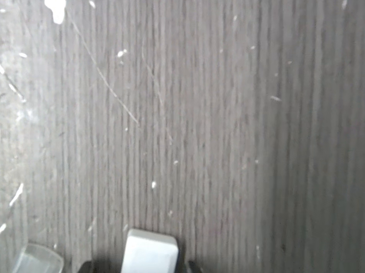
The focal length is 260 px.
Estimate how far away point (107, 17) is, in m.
0.09
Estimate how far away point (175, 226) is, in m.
0.09
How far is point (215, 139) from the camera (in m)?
0.09
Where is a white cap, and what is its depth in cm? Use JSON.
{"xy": [148, 263], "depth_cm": 9.0}
